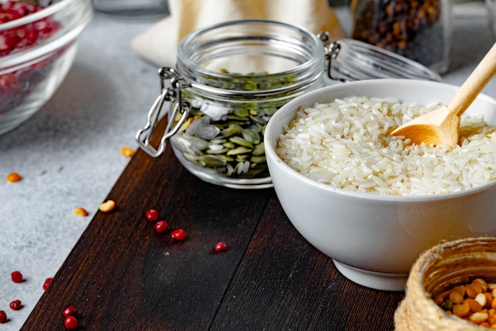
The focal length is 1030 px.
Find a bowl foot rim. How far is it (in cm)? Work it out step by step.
Position in the image: (372, 278)
Opposite edges: (336, 267), (404, 285)
Apparent span = √((404 − 336)² + (285 − 267)²) = 70 px
Actual span ≈ 3.7 cm
Distance from the camera = focal length × actual span / apparent span = 1030 × 3.7 / 70 = 54.4 cm
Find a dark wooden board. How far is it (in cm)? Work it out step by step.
Position in the image: (199, 272)
Opposite edges: (72, 250), (402, 294)
Apparent span = √((402 − 72)² + (294 − 250)²) = 333 px
Actual span ≈ 18.0 cm
Distance from the camera = focal length × actual span / apparent span = 1030 × 18.0 / 333 = 55.7 cm
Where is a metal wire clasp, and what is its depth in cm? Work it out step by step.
Position in the image: (172, 113)
Opposite edges: (150, 155), (178, 74)
Apparent span = √((178 − 150)² + (155 − 74)²) = 86 px
Actual span ≈ 5.1 cm
Distance from the camera = focal length × actual span / apparent span = 1030 × 5.1 / 86 = 61.1 cm
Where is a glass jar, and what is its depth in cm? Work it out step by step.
Position in the image: (250, 92)
Opposite edges: (139, 140), (400, 56)
Apparent span = √((400 − 139)² + (140 − 56)²) = 274 px
Actual span ≈ 16.3 cm
Distance from the camera = focal length × actual span / apparent span = 1030 × 16.3 / 274 = 61.3 cm
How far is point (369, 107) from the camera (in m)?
0.57
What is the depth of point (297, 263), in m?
0.56
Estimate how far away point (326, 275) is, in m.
0.55
